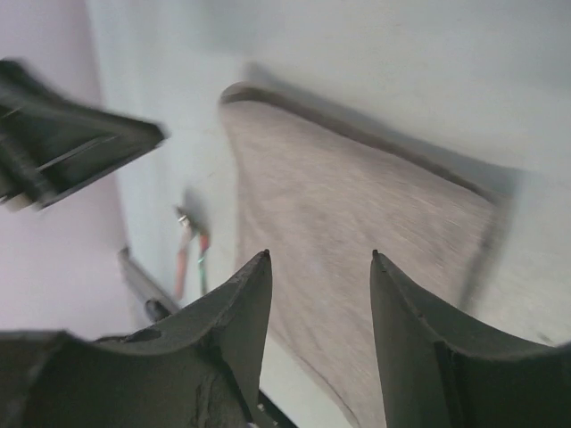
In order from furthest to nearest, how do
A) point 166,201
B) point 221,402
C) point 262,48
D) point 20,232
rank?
point 20,232 > point 166,201 > point 262,48 > point 221,402

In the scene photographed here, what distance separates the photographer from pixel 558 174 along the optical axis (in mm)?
166

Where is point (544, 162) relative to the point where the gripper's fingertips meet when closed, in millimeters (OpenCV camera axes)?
(109, -41, 21)

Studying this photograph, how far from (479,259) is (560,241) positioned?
0.145ft

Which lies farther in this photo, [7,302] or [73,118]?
[7,302]

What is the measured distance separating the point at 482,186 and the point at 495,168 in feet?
0.04

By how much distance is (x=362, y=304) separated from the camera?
294mm

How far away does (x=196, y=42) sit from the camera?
0.40m

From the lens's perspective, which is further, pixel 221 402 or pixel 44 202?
pixel 44 202

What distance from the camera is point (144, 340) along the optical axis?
0.07 m

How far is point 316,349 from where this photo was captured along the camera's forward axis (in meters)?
0.36

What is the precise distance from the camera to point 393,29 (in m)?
0.22

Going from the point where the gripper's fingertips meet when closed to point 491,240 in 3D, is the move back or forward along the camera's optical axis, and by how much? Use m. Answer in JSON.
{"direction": "forward", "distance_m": 0.051}

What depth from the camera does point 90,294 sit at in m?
0.89

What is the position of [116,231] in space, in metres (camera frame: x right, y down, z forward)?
(-0.365, 0.038, 0.876)

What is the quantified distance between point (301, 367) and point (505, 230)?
26.9 cm

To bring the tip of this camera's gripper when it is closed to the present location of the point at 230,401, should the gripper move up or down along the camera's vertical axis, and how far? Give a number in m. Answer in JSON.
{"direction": "down", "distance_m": 0.023}

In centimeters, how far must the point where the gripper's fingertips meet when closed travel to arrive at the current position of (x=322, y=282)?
18.5

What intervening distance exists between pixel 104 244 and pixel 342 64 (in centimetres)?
76.8

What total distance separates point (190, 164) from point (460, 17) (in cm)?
35.4

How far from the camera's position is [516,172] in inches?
7.13

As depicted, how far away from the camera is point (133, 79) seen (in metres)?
0.55

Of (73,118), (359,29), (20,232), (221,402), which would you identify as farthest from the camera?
(20,232)

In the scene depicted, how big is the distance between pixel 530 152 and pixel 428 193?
58 mm

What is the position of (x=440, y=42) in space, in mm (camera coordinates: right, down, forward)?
(83, -92, 197)

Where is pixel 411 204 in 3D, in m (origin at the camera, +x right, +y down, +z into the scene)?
(0.078, -0.006, 0.232)

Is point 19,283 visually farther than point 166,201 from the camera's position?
Yes
